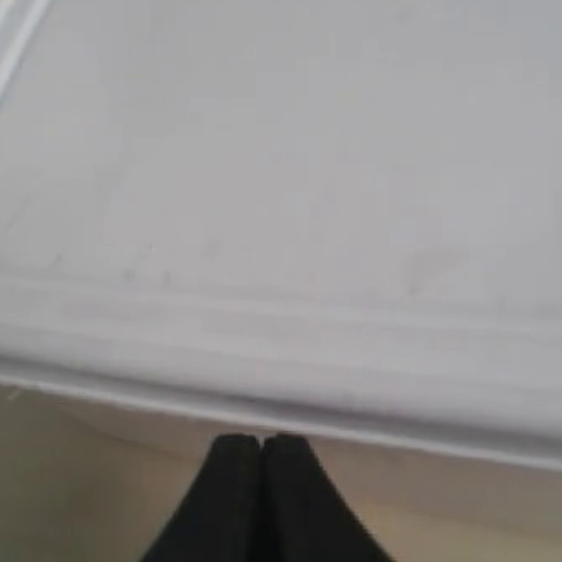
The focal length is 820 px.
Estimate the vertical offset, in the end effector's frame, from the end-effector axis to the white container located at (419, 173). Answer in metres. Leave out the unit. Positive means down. -0.041
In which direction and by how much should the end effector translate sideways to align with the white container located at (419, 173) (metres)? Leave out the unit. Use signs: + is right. 0.026
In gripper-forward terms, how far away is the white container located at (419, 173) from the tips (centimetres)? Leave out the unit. 2.9
